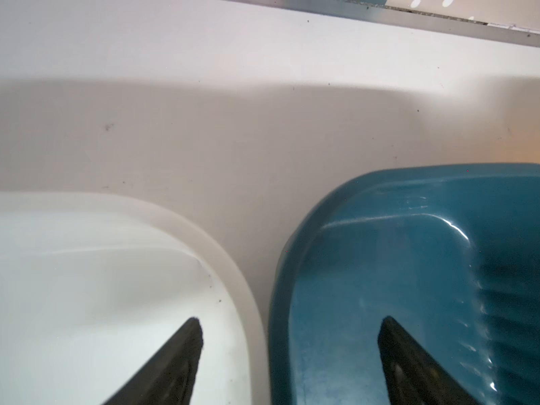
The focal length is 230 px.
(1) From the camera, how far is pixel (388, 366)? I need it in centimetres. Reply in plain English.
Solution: The estimated depth of pixel (388, 366) from the camera is 8.4 cm.
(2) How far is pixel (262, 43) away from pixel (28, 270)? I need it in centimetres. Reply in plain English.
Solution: The actual distance between pixel (262, 43) and pixel (28, 270) is close to 16.9 cm.
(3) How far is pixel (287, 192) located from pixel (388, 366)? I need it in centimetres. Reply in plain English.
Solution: As the crow flies, pixel (287, 192) to pixel (388, 366) is 9.0 cm.
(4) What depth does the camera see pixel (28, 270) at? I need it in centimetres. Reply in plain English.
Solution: The camera is separated from pixel (28, 270) by 11.6 cm.
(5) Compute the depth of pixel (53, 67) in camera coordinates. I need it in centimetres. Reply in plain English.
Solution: The distance from the camera to pixel (53, 67) is 13.0 cm.
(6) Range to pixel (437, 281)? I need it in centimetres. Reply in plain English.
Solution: The depth at pixel (437, 281) is 14.1 cm.
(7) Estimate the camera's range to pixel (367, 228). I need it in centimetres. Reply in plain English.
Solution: From the viewpoint of this photo, pixel (367, 228) is 13.7 cm away.
